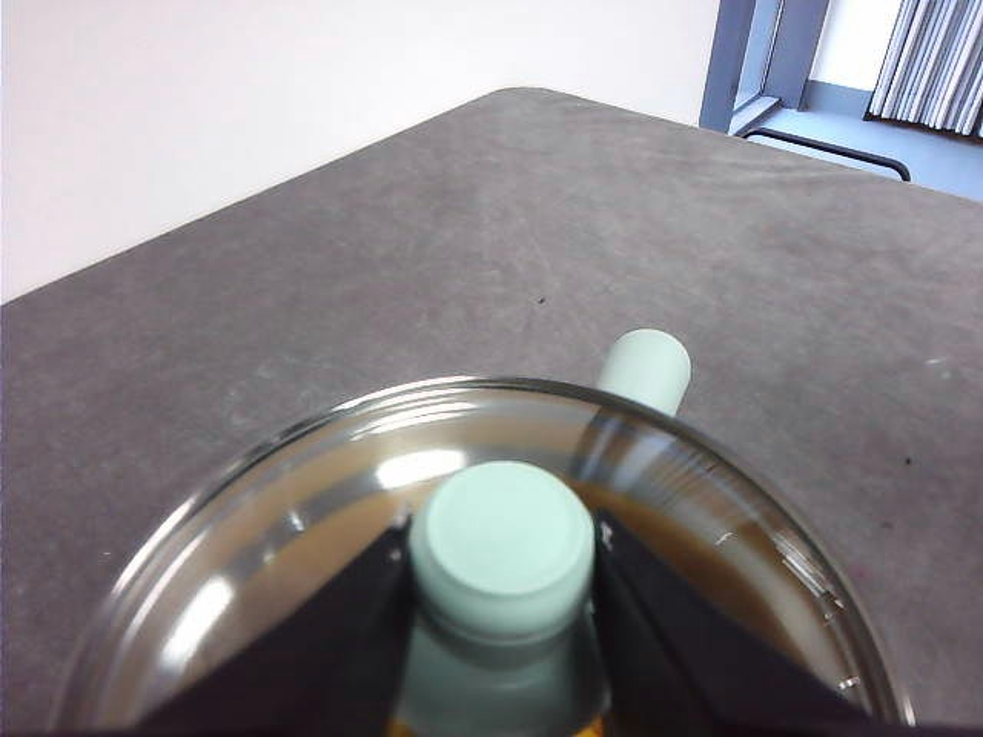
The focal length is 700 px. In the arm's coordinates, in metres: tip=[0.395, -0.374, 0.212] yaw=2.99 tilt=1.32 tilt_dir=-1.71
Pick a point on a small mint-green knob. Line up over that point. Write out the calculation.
Small mint-green knob: at (503, 536)
Spot straight below the gripper: (508, 536)
Offset right in the image ~ 0.000 m
Offset up in the image ~ -0.013 m
Image right, in the arm's axes = (cos(yaw), sin(yaw)) = (cos(2.99), sin(2.99)) = (-0.989, 0.151)
Image up, in the arm's axes = (-sin(yaw), cos(yaw)) = (-0.151, -0.989)
Move = offset right * image right + offset up * image up = 0.000 * (-0.989, 0.151) + (-0.013) * (-0.151, -0.989) = (0.002, 0.013) m
Goal = tip + move = (0.395, -0.374) + (0.002, 0.013) = (0.397, -0.361) m
Distance to move = sqrt(0.002**2 + 0.013**2) = 0.013 m
Already lined up (within 0.02 m)? 0.013 < 0.02, so yes
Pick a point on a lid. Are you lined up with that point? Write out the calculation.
Lid: at (254, 544)
Spot straight below the gripper: (508, 536)
Offset right in the image ~ -0.061 m
Offset up in the image ~ 0.028 m
Image right, in the arm's axes = (cos(yaw), sin(yaw)) = (cos(2.99), sin(2.99)) = (-0.989, 0.151)
Image up, in the arm's axes = (-sin(yaw), cos(yaw)) = (-0.151, -0.989)
Move = offset right * image right + offset up * image up = -0.061 * (-0.989, 0.151) + 0.028 * (-0.151, -0.989) = (0.056, -0.037) m
Goal = tip + move = (0.395, -0.374) + (0.056, -0.037) = (0.451, -0.411) m
Distance to move = sqrt(0.056**2 + (-0.037)**2) = 0.067 m
Lined up (within 0.02 m)? 0.067 >= 0.02, so no
